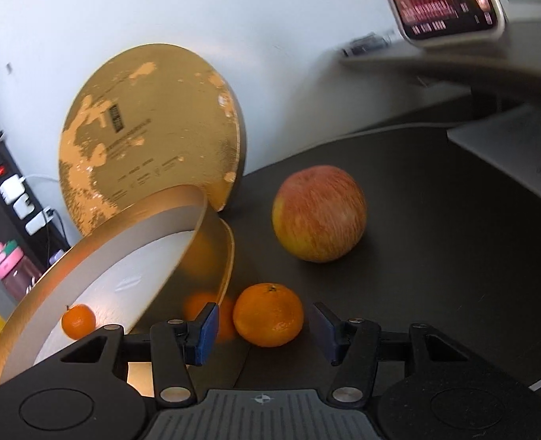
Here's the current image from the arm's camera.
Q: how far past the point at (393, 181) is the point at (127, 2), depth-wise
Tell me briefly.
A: Just about 3.0 inches.
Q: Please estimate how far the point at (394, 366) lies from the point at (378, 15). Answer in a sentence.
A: I'd say 19.7 inches.
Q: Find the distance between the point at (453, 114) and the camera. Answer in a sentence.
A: It's about 14.5 inches away.
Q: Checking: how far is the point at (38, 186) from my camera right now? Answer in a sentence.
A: It's 21.7 inches away.
